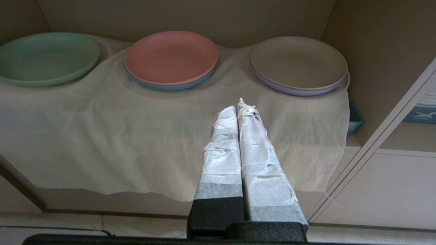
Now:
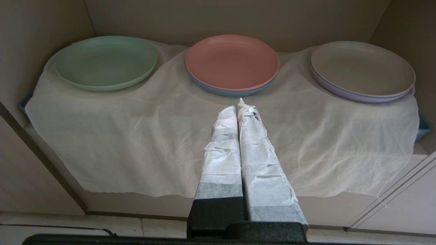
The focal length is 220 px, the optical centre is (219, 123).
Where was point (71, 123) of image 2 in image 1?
[4, 118]
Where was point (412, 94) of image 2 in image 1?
[345, 87]
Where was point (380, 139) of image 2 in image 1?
[313, 132]
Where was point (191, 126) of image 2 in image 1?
[125, 120]
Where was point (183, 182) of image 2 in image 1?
[128, 177]
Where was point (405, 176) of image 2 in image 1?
[346, 168]
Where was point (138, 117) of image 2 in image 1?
[71, 112]
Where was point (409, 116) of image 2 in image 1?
[340, 108]
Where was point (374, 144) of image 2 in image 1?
[309, 136]
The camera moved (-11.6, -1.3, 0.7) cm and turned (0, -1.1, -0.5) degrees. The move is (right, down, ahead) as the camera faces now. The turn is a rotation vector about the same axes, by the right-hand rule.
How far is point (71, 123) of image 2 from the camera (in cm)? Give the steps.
Same point in image 1: (4, 118)
Lens distortion: small
With the camera's turn undone = (4, 118) rotated by (0, 1.1, 0.5) degrees = (12, 116)
Disparity in x = 12 - 71 = -59 px
Pixels from centre = 12 - 219 = -207 px
Depth = (focal length * move right - pixels from centre * move ahead) / disparity = (220 * (-11.6) - (-207) * 0.7) / (-59) = (-2552 - (-144.9)) / (-59) = -2407.1 / (-59) = 40.8 cm
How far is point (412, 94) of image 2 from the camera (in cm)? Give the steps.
Same point in image 1: (345, 87)
Lens distortion: small
With the camera's turn undone = (345, 87) rotated by (0, 1.1, 0.5) degrees = (351, 88)
Disparity in x = 351 - 412 = -61 px
Pixels from centre = 351 - 219 = 132 px
Depth = (focal length * move right - pixels from centre * move ahead) / disparity = (220 * (-11.6) - 132 * 0.7) / (-61) = (-2552 - 92.4) / (-61) = -2644.4 / (-61) = 43.4 cm
